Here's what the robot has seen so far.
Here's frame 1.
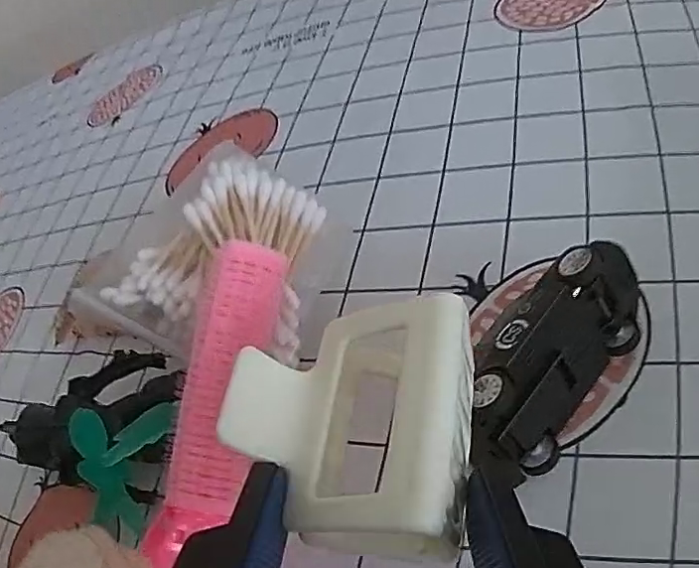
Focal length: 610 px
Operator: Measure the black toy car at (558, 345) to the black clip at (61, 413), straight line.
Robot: approximately 0.18 meters
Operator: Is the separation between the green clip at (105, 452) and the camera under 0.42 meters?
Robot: yes
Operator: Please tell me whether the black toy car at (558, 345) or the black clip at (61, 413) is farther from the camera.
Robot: the black clip
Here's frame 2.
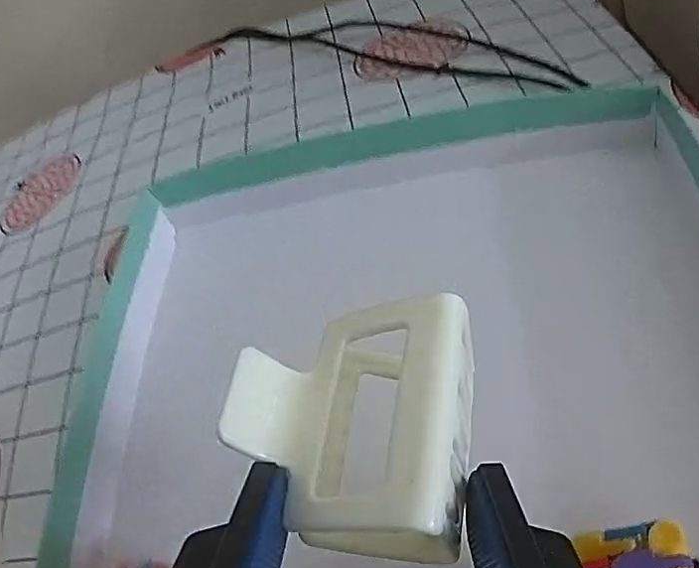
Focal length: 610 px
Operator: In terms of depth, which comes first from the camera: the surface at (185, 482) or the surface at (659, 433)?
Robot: the surface at (659, 433)
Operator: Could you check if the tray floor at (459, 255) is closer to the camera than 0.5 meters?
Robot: yes
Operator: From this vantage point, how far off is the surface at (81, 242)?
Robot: approximately 0.32 meters
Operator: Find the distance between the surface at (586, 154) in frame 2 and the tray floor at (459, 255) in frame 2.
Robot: approximately 0.07 meters
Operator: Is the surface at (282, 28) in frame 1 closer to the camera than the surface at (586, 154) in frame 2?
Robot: no
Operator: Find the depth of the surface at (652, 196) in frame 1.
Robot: approximately 0.20 meters
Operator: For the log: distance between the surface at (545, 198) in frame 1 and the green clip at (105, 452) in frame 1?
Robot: approximately 0.18 meters
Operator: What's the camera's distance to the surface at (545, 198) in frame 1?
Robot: approximately 0.22 meters
